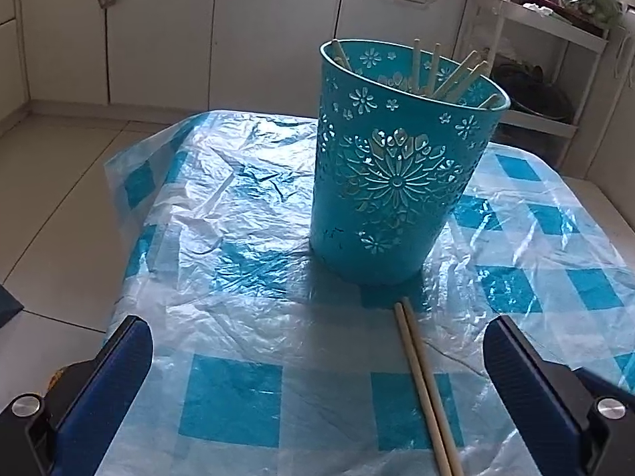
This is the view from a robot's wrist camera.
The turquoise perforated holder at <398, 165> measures 4.6 inches across.
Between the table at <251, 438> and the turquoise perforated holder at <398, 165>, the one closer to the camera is the table.
